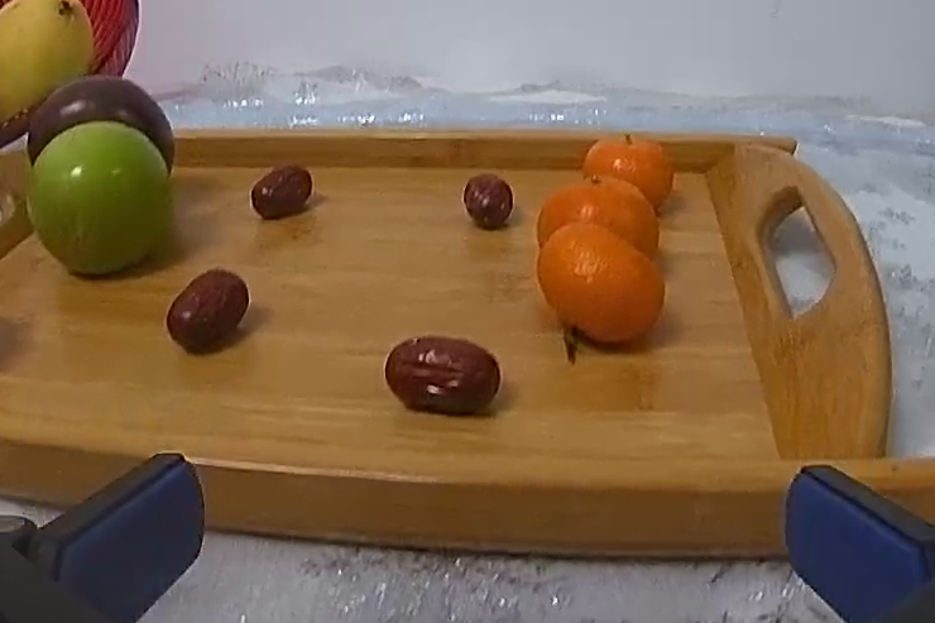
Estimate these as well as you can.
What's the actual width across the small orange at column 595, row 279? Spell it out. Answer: Forty-two millimetres.
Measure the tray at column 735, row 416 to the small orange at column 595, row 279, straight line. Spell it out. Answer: Fifty-nine millimetres.
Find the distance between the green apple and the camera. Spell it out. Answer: Three hundred twenty-eight millimetres.
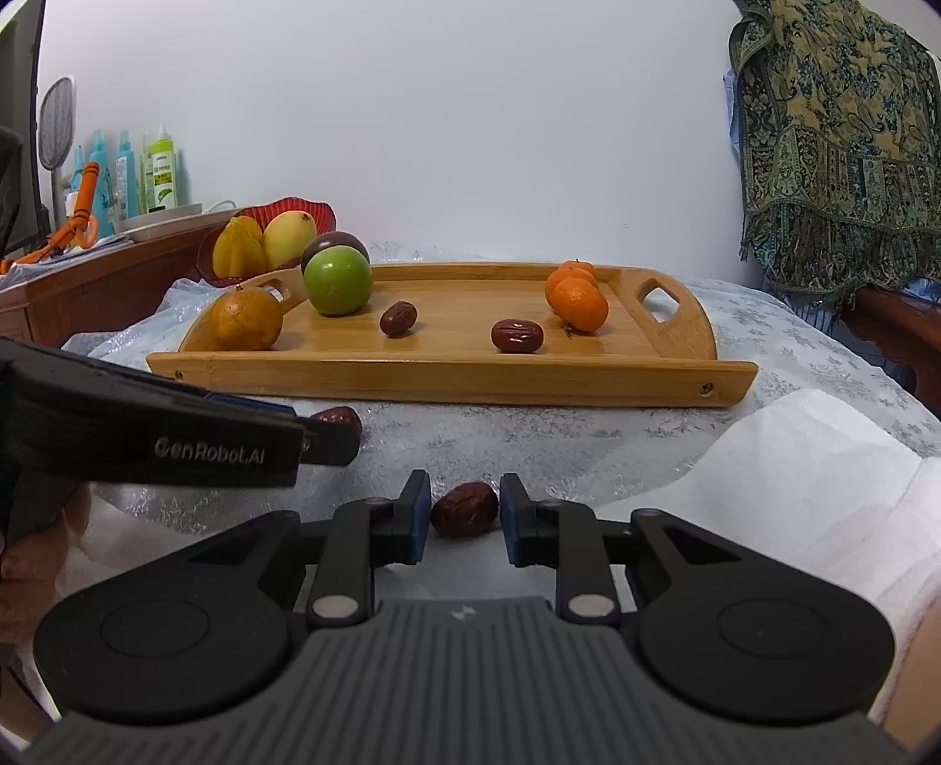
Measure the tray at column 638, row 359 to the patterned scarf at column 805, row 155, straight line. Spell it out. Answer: Six hundred twenty millimetres.
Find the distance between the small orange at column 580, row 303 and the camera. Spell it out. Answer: Two hundred eighty-six millimetres.
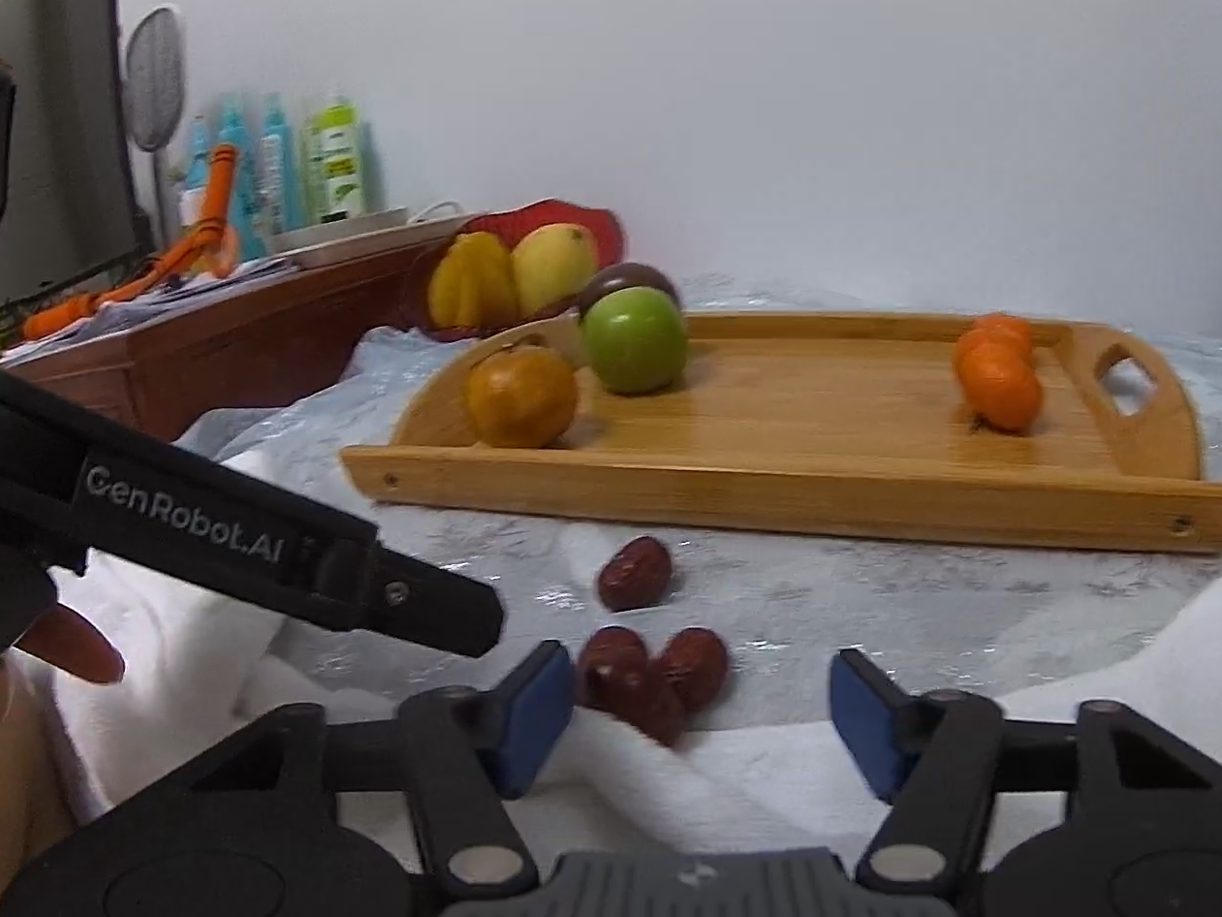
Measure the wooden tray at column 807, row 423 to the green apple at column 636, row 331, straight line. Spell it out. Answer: One hundred seven millimetres.
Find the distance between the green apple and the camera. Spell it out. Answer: Three hundred seventy-seven millimetres.
